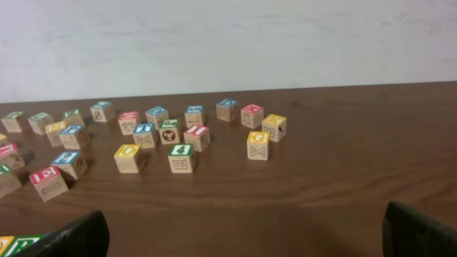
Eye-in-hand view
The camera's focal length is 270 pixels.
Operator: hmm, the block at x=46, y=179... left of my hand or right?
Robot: Left for the block at x=46, y=179.
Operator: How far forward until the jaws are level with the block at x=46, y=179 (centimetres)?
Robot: I'd say 21.1 cm.
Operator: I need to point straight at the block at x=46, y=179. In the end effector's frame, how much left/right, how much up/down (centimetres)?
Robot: It's 24.6 cm to the left and 12.4 cm down in the gripper's frame.
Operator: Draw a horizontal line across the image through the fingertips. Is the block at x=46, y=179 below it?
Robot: No.
